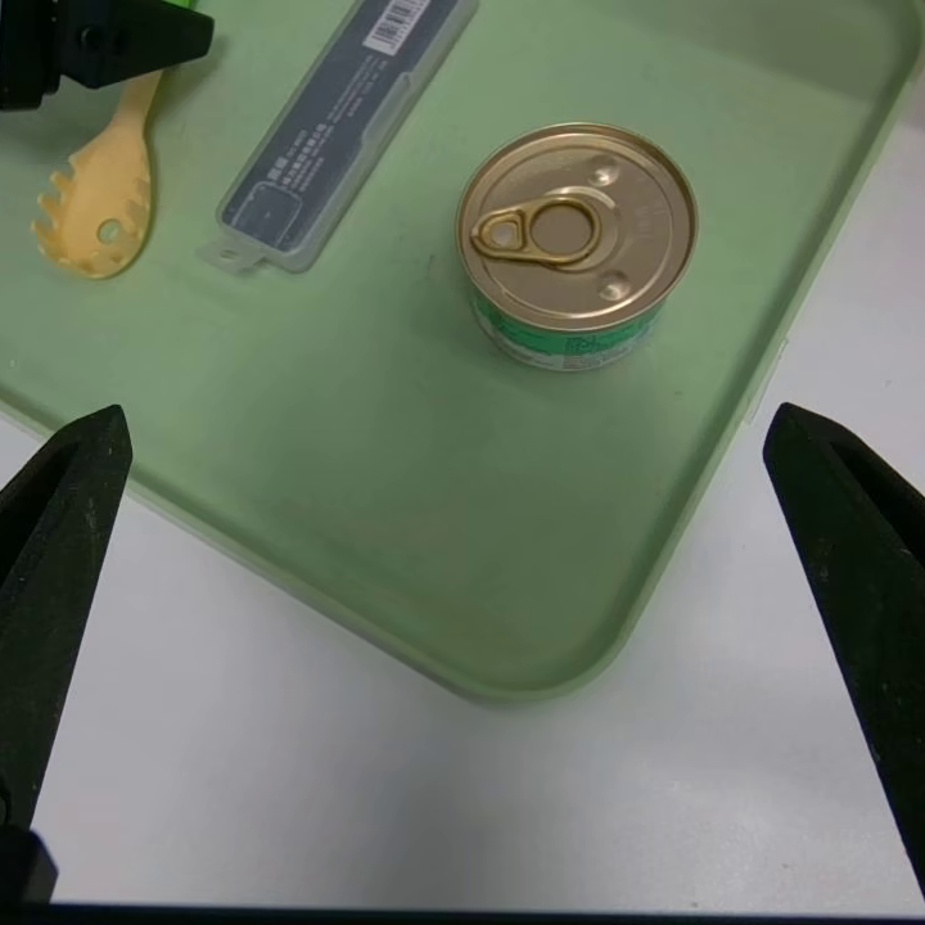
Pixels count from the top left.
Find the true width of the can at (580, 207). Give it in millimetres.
65 millimetres.
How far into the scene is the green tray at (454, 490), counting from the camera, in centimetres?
25.7 centimetres.
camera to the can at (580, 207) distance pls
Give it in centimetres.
23.7 centimetres.
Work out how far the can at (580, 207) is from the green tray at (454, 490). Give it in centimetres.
9.0 centimetres.
